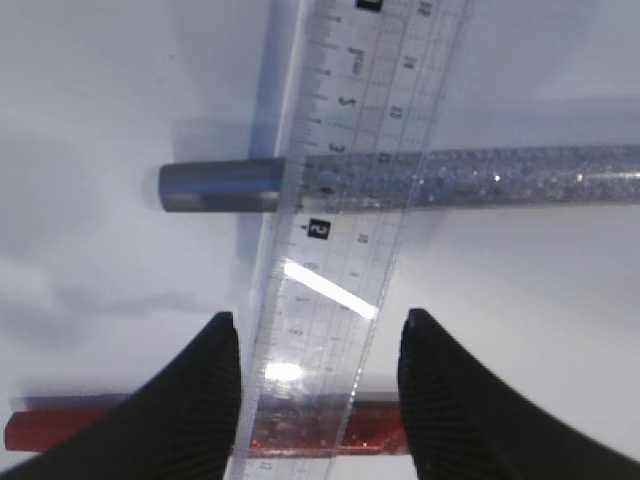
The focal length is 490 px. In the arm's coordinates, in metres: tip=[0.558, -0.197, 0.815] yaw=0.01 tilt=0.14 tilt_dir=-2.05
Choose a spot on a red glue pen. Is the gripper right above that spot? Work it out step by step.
Red glue pen: at (41, 430)
Going straight down, the gripper lands at: (317, 315)
Error right in the picture ≈ -0.083 m
Error up in the picture ≈ -0.049 m
Picture right, in the arm's axes = (cos(yaw), sin(yaw)) = (cos(0.01), sin(0.01)) = (1.000, 0.010)
Picture up, in the arm's axes = (-sin(yaw), cos(yaw)) = (-0.010, 1.000)
Move = error right * picture right + error up * picture up = -0.083 * (1.000, 0.010) + (-0.049) * (-0.010, 1.000) = (-0.083, -0.050) m
Target = tip + move = (0.558, -0.197) + (-0.083, -0.050) = (0.475, -0.247) m
Length of the move = sqrt((-0.083)^2 + (-0.050)^2) = 0.097 m
Lined up (within 0.02 m)? 0.097 >= 0.02, so no
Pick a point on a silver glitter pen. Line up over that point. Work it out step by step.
Silver glitter pen: at (500, 175)
Going straight down, the gripper lands at: (317, 315)
Error right in the picture ≈ 0.041 m
Error up in the picture ≈ 0.036 m
Picture right, in the arm's axes = (cos(yaw), sin(yaw)) = (cos(0.01), sin(0.01)) = (1.000, 0.010)
Picture up, in the arm's axes = (-sin(yaw), cos(yaw)) = (-0.010, 1.000)
Move = error right * picture right + error up * picture up = 0.041 * (1.000, 0.010) + 0.036 * (-0.010, 1.000) = (0.041, 0.036) m
Target = tip + move = (0.558, -0.197) + (0.041, 0.036) = (0.599, -0.161) m
Length of the move = sqrt(0.041^2 + 0.036^2) = 0.055 m
Lined up to begin with (within 0.02 m)? 0.055 >= 0.02, so no
